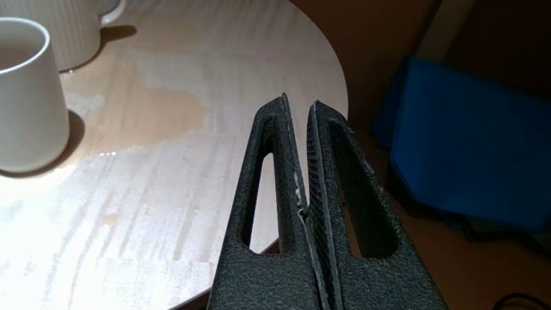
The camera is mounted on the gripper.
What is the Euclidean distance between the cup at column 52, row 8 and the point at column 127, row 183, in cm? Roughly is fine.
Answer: Straight line: 18 centimeters.
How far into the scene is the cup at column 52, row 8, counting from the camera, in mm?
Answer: Somewhere near 403 millimeters.
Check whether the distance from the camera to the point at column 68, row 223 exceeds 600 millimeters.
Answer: nope
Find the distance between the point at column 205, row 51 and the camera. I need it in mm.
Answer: 498 millimeters.
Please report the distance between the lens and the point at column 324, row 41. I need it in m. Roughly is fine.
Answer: Somewhere near 0.53 meters.
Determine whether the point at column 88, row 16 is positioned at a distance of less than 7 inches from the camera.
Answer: nope
